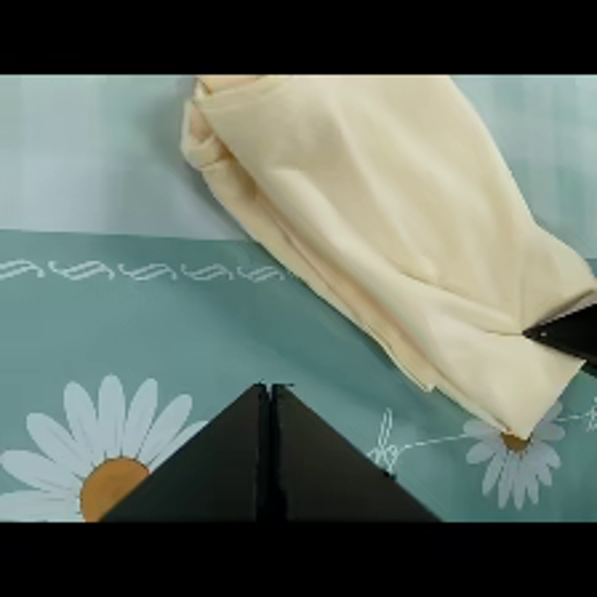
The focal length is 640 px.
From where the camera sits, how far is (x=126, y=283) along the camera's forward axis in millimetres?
329

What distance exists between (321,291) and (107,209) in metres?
0.136

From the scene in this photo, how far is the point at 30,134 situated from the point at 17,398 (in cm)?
12.6

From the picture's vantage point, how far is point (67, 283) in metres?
0.313

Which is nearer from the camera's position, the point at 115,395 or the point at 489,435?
the point at 115,395

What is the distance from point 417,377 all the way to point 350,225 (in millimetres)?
115

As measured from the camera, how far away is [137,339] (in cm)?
32.9

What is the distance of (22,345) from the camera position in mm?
299

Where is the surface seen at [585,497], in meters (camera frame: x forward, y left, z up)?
(0.521, -0.250, -0.153)

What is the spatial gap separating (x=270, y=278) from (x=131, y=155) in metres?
0.104

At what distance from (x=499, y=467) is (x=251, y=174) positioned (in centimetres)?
28.5

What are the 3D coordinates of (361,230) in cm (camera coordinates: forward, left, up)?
(37.4, -4.8, 4.6)

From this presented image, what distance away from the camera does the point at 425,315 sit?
0.383 m

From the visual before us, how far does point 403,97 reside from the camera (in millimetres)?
394

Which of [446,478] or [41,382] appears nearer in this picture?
[41,382]

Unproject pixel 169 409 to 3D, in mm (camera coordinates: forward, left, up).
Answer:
(336, 57, -53)

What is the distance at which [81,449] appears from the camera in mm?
310

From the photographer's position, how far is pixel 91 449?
312 mm

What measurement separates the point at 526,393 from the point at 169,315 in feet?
0.781

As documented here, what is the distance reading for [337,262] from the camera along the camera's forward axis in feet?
1.225
